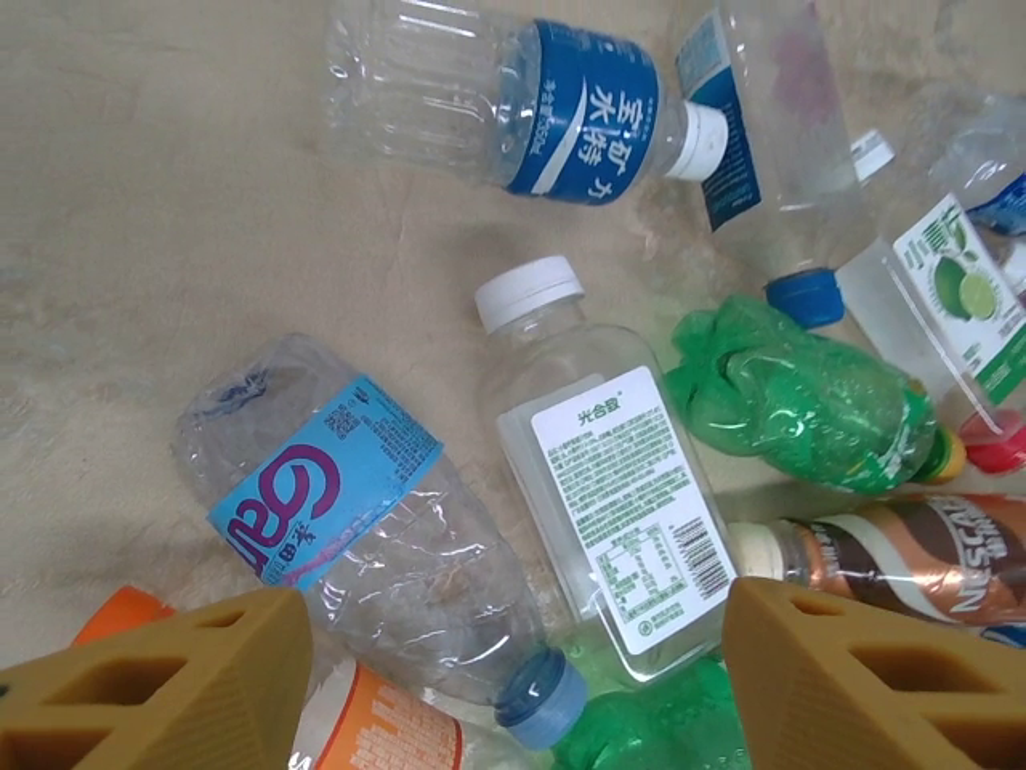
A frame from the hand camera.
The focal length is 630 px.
What is the maximum extent of the white label at (x=632, y=498)?
9.2 cm.
How wide must the gripper open to fit around the green bottle at (x=775, y=392)?
5.6 cm.
At what distance from the camera does the white label at (x=632, y=498) appear?
22.8 cm.
